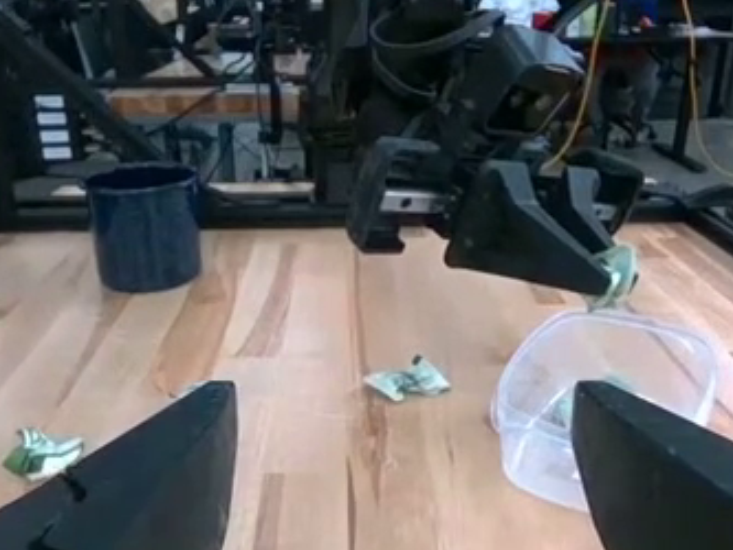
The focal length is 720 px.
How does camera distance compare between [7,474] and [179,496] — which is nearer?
[179,496]

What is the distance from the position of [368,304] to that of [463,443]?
198 mm

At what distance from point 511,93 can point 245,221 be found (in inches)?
17.39

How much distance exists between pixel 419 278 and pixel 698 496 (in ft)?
1.80

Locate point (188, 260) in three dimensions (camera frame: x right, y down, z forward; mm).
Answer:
(-153, -12, 614)

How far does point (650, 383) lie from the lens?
1.450ft

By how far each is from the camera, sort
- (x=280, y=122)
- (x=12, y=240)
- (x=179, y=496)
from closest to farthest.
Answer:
(x=179, y=496) → (x=12, y=240) → (x=280, y=122)

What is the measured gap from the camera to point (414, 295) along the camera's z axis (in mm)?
590

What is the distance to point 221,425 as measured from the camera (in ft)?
0.30

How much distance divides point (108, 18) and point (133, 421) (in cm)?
167.7

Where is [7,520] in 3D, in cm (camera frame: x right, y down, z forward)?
(-3.2, 2.2, 6.3)

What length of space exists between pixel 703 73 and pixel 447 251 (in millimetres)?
4341

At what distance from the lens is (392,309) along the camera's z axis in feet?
1.86

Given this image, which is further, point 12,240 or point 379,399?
point 12,240

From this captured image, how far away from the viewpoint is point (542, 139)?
1.267 feet

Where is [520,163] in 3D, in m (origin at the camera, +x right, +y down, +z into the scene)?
(0.073, -0.053, 0.346)

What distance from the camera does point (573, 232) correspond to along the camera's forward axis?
0.36 metres

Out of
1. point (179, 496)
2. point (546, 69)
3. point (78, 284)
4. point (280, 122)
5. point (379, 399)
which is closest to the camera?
point (179, 496)

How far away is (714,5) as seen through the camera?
3.92 m

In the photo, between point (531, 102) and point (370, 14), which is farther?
point (370, 14)

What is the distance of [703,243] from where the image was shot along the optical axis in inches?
27.78

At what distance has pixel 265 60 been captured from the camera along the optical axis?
166.2cm

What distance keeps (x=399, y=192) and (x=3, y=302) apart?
39.9cm
